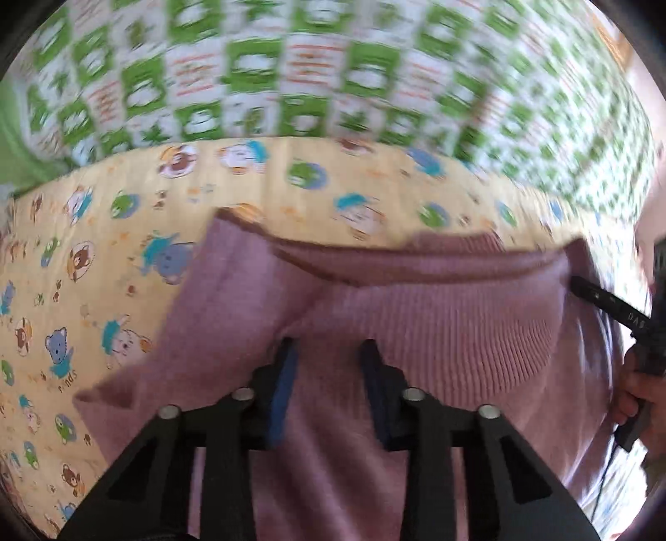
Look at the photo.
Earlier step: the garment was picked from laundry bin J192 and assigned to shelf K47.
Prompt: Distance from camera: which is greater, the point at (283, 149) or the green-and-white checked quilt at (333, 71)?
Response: the point at (283, 149)

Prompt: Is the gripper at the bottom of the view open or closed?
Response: Open.

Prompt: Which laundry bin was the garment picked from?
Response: Bin J192.

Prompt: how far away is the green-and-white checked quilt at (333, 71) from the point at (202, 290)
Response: 0.151 metres

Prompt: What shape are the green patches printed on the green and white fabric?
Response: They are roughly square.

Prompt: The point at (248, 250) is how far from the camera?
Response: 0.134 metres

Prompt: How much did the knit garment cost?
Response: Can't tell from the photo.

